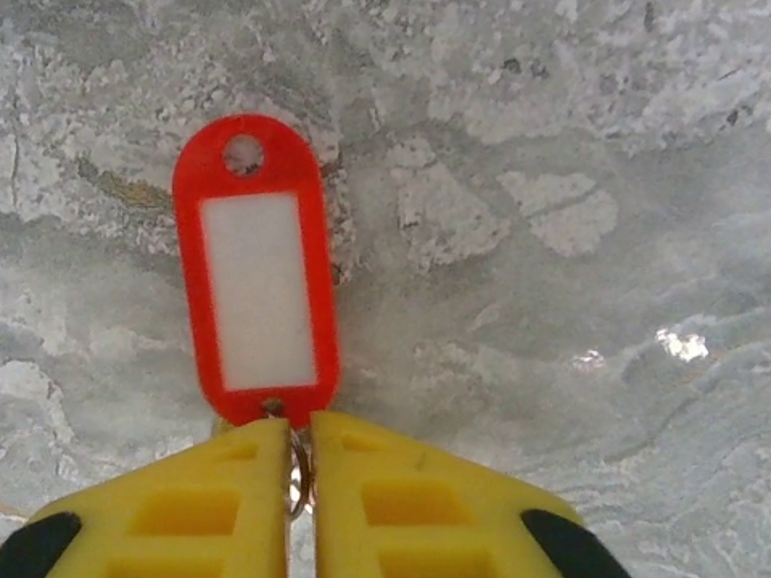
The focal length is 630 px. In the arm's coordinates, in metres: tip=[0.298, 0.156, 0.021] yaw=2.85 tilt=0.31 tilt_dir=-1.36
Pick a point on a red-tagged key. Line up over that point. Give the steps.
Red-tagged key: pixel (248, 179)
Spot straight below the gripper: (309, 421)
Offset right in the image: about -0.008 m
Offset up in the image: about 0.039 m
Image right, in the arm's axes = (cos(yaw), sin(yaw)) = (cos(2.85), sin(2.85)) = (-0.958, 0.287)
Image up, in the arm's axes = (-sin(yaw), cos(yaw)) = (-0.287, -0.958)
Move = offset right * image right + offset up * image up = -0.008 * (-0.958, 0.287) + 0.039 * (-0.287, -0.958) = (-0.004, -0.040) m
Target = tip + move = (0.298, 0.156) + (-0.004, -0.040) = (0.294, 0.116) m
Length of the move = sqrt((-0.004)^2 + (-0.040)^2) = 0.040 m
Already lined up (within 0.02 m)? 0.040 >= 0.02, so no
